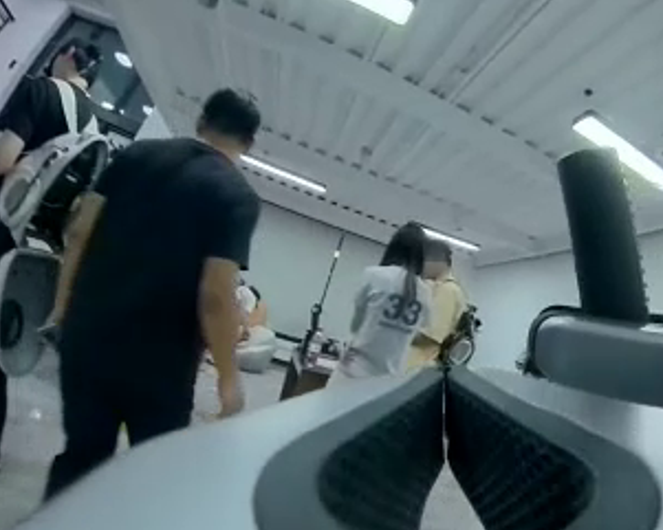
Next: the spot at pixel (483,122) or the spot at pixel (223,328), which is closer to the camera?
The spot at pixel (223,328).
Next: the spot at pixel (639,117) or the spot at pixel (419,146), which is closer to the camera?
The spot at pixel (639,117).
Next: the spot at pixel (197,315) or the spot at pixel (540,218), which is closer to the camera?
The spot at pixel (197,315).
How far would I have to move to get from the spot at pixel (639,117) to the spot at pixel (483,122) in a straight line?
About 1.29 m.
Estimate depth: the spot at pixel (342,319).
About 5.46 m.
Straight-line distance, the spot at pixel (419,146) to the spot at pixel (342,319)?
About 3.16 m.
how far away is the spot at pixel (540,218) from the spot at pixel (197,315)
About 4.34 m.
